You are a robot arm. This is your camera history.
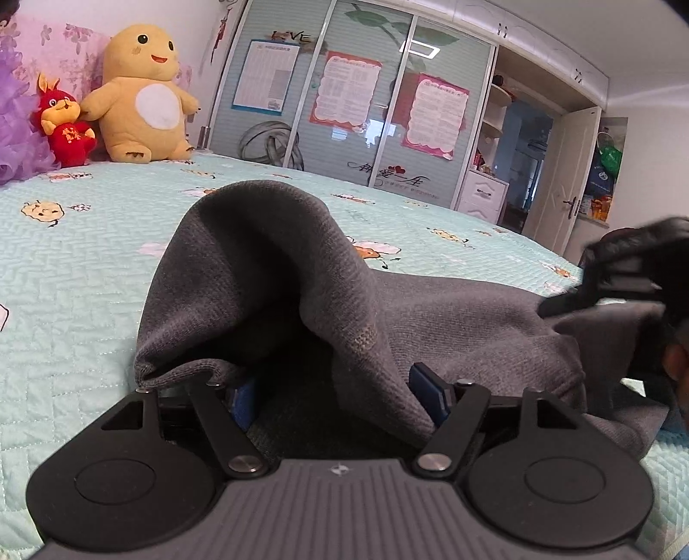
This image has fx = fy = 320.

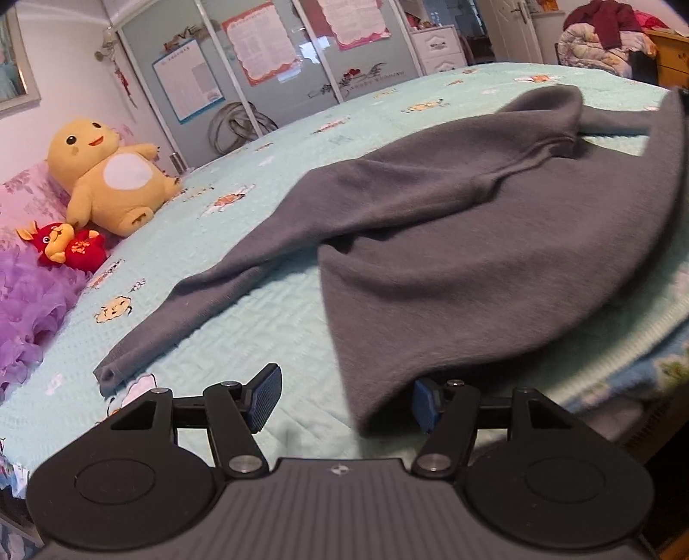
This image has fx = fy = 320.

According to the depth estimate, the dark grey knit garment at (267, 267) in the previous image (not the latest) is 135 mm from the camera.
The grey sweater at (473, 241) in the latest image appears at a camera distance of 237 mm.
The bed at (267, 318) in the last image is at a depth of 270 mm.
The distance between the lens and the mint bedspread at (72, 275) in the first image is 198 mm.
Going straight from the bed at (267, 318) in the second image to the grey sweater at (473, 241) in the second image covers 183 mm.
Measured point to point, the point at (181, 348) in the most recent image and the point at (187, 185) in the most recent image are 1160 mm apart.
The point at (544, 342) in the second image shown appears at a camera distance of 133 mm.
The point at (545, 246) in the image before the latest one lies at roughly 2549 mm from the camera.
